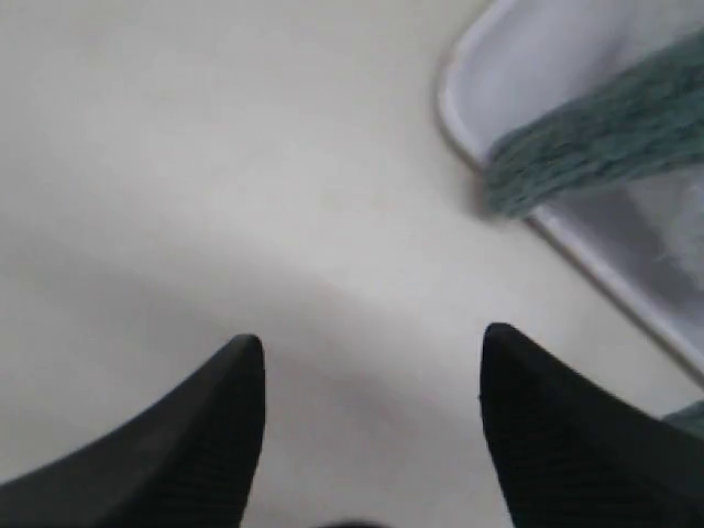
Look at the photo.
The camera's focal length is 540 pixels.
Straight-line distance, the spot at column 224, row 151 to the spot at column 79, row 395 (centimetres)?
They're about 11.2 centimetres apart.
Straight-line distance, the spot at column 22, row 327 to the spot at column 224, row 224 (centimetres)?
They're about 8.7 centimetres apart.
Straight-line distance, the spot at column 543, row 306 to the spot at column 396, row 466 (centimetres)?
They're about 9.3 centimetres apart.
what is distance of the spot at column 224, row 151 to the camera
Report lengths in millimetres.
Its depth is about 224 millimetres.
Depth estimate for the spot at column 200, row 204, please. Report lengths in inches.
The camera is 8.8 inches from the spot at column 200, row 204.
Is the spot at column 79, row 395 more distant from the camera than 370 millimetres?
no
